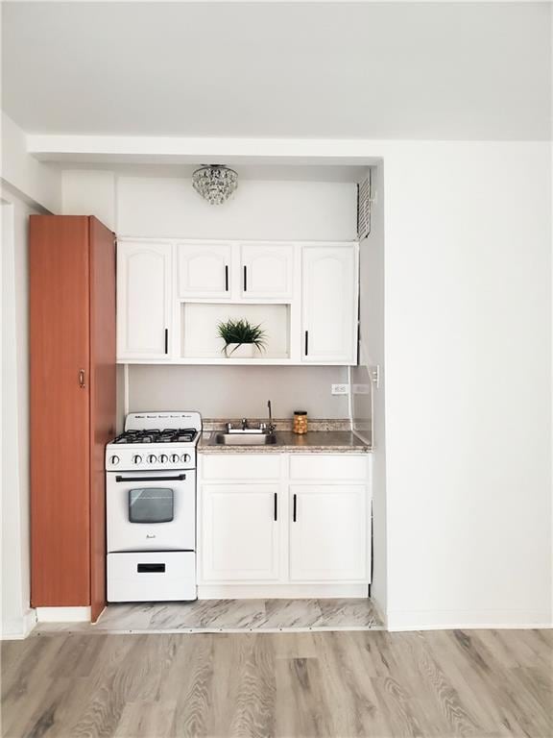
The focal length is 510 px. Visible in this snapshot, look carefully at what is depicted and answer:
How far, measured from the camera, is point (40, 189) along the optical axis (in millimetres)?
2990

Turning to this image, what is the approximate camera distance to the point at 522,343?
2.90 metres

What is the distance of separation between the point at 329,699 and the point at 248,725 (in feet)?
1.28

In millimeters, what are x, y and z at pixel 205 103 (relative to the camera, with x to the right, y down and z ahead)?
(-336, -1262, 2424)

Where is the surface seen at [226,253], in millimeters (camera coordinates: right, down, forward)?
(-348, -798, 3518)

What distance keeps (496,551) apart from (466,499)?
346 millimetres

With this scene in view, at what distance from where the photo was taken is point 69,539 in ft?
9.47

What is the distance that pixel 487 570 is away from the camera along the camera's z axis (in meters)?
2.89

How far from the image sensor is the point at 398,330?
9.43ft

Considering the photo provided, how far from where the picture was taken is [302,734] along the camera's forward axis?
2059 mm

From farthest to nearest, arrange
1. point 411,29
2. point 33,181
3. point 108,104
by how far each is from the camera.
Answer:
point 33,181 → point 108,104 → point 411,29

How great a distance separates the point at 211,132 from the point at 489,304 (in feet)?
5.91

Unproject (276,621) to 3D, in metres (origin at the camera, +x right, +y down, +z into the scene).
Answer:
(0.00, 1.46, 2.95)

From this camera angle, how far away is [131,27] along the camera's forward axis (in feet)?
6.14

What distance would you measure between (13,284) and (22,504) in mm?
1197

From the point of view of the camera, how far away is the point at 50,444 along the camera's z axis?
287cm

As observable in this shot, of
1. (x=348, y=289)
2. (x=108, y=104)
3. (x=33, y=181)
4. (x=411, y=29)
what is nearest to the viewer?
(x=411, y=29)

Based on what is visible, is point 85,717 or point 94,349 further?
point 94,349

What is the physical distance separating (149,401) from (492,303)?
2.41 m

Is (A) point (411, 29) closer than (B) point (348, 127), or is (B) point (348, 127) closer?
(A) point (411, 29)

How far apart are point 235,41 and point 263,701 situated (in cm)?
274

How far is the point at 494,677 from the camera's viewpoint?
2.43 meters

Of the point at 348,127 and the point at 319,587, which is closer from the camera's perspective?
the point at 348,127
